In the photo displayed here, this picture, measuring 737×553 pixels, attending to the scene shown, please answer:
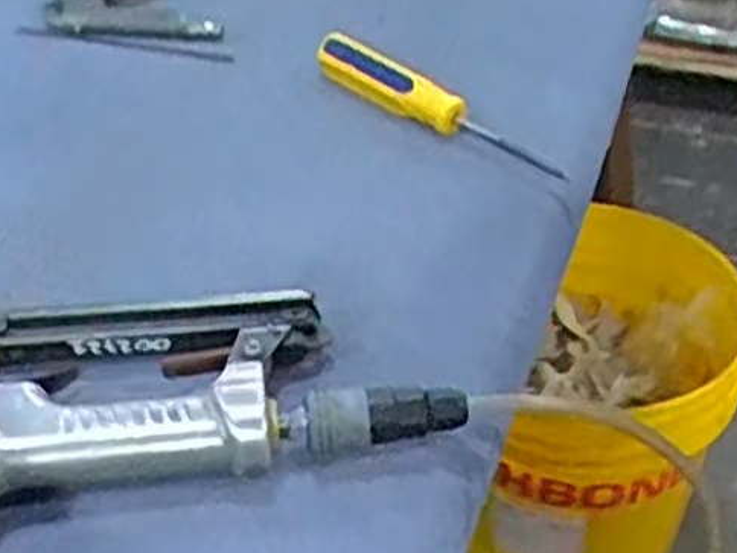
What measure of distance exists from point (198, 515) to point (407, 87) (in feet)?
1.108

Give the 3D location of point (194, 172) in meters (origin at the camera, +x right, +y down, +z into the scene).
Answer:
(-0.102, -0.061, 0.640)

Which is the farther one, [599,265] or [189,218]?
[599,265]

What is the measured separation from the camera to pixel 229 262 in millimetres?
584

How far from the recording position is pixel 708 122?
5.190 ft

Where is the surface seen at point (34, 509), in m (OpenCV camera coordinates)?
(-0.141, 0.099, 0.464)

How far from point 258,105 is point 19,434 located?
0.316 metres

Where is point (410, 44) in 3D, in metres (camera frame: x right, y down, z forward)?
(0.042, -0.231, 1.087)

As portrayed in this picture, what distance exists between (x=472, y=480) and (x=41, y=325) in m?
0.218

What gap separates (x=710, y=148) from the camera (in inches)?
66.82

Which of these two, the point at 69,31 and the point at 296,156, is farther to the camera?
the point at 69,31

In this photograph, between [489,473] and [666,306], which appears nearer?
[489,473]

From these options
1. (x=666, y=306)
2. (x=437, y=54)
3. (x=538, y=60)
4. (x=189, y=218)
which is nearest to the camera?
(x=189, y=218)

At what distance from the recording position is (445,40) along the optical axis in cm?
104.6

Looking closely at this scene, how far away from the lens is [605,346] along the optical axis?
51.24 inches

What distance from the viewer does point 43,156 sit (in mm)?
642

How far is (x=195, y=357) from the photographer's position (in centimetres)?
52.1

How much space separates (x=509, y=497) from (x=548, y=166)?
576mm

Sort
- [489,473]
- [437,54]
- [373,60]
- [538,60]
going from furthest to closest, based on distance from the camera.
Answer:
[437,54]
[538,60]
[373,60]
[489,473]

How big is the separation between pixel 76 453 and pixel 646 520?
0.783m

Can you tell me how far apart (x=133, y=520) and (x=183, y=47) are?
0.418m

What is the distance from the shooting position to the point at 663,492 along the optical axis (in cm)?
106.2

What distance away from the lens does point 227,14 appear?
856 mm
